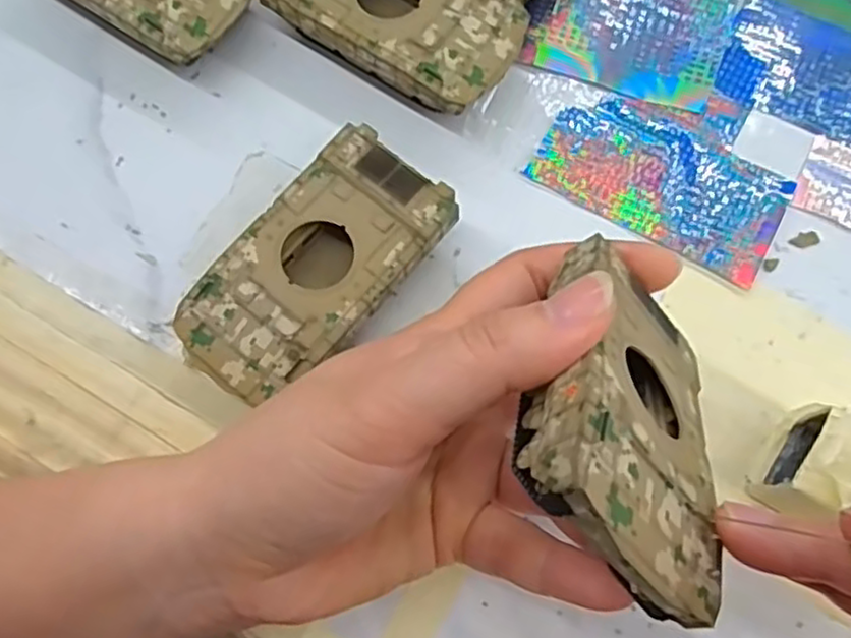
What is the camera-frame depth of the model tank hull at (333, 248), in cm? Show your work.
Edges: (408, 164), (210, 378)
Physical size across the line of sight ≈ 10.2 cm
Apparent size = sqrt((408 - 210)^2 + (378 - 164)^2) = 292 px
Focal length ≈ 720 px
Distance = focal length * physical size / apparent size = 720 * 10.2 / 292 = 25.2 cm
